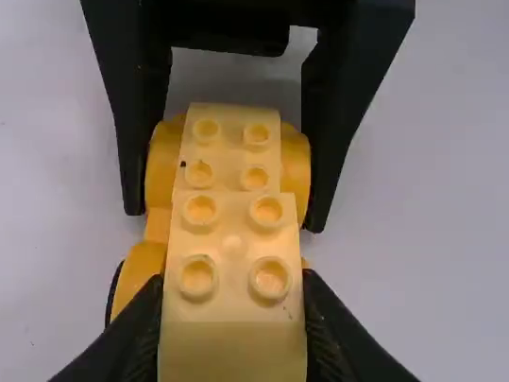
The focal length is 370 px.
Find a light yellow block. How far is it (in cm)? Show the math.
Pixel: (233, 299)
Edge pixels: (164, 286), (301, 286)
Span in the image = 301 - 164 = 137 px
True span ~ 3.2 cm
Depth = focal length * true span / span in the image = 370 * 3.2 / 137 = 8.6 cm
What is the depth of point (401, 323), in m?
0.129
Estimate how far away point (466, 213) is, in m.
0.153
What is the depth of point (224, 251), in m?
0.090
